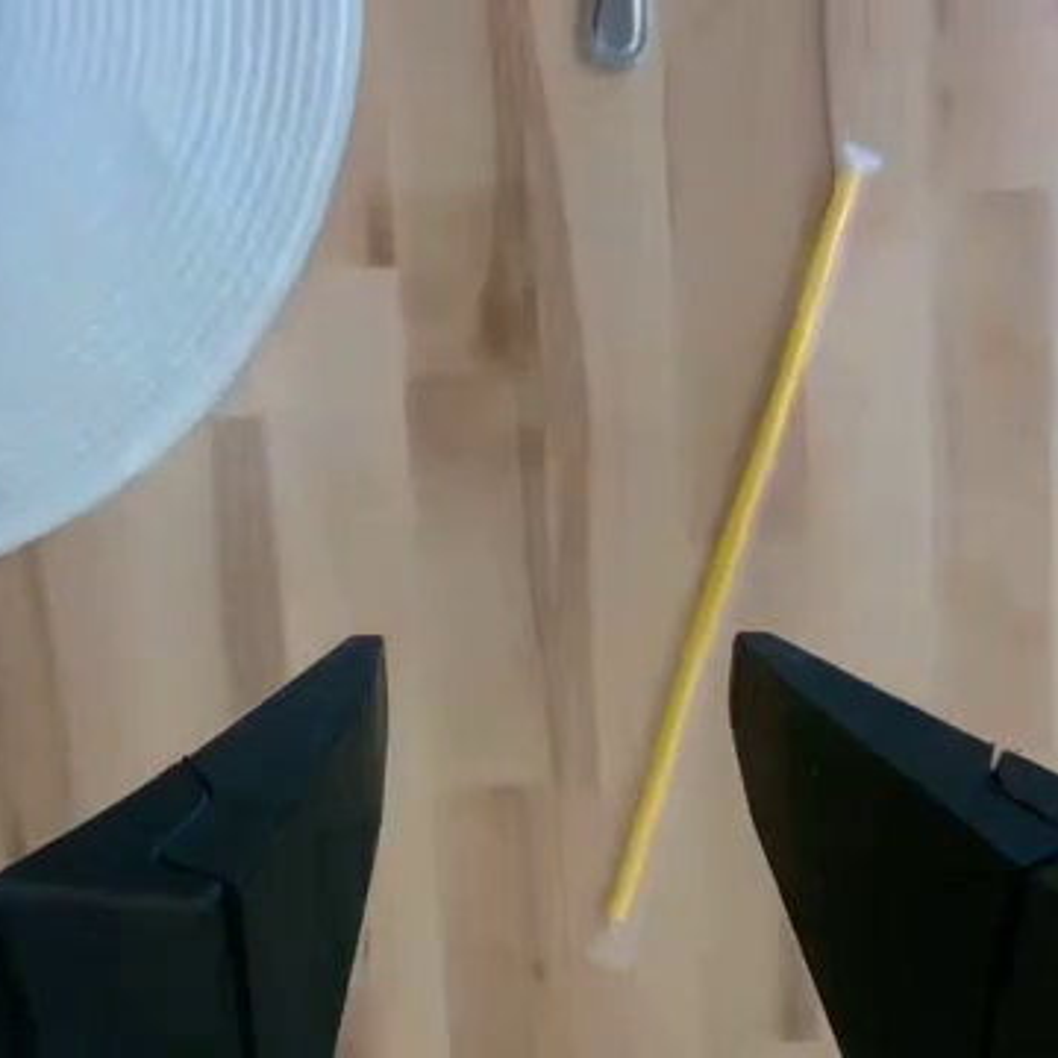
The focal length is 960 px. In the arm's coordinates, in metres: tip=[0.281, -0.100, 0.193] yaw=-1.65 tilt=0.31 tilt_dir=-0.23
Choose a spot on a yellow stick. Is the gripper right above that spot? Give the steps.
Yellow stick: at (733, 545)
Where the gripper would land: (492, 548)
Offset right in the image ≈ 0.080 m
Offset up in the image ≈ 0.001 m
Image right, in the arm's axes = (cos(yaw), sin(yaw)) = (cos(-1.65), sin(-1.65)) = (-0.079, -0.997)
Image up, in the arm's axes = (-sin(yaw), cos(yaw)) = (0.997, -0.079)
Move = offset right × image right + offset up × image up = 0.080 × (-0.079, -0.997) + 0.001 × (0.997, -0.079) = (-0.005, -0.080) m
Target = tip + move = (0.281, -0.100) + (-0.005, -0.080) = (0.276, -0.180) m
Distance to move = √((-0.005)² + (-0.080)²) = 0.080 m
Lined up (within 0.02 m)? 0.080 ≥ 0.02, so no
